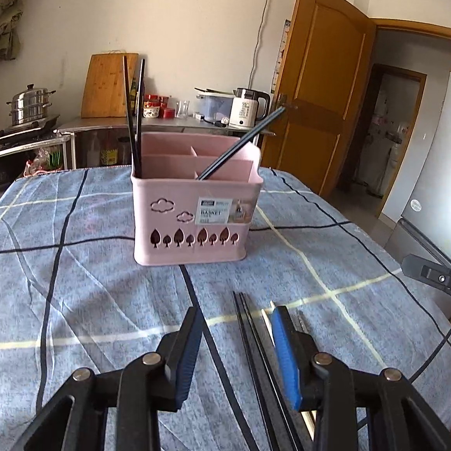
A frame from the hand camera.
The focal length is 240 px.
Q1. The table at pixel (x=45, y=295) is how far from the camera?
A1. 19.6 cm

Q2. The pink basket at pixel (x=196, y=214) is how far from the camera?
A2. 25.7 cm

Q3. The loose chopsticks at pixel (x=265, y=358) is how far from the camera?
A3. 20.3 cm

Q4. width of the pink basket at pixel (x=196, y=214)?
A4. 13.6 cm

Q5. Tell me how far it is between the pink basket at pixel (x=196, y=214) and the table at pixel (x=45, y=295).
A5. 19.6 cm

